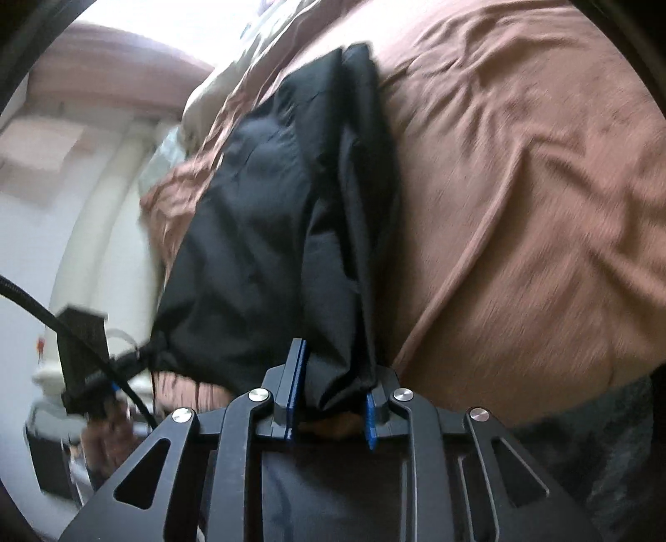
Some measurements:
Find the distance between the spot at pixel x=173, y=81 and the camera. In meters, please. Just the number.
1.043
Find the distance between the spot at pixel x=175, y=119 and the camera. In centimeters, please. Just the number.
131.0
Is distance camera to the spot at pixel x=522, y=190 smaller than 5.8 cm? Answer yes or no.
no
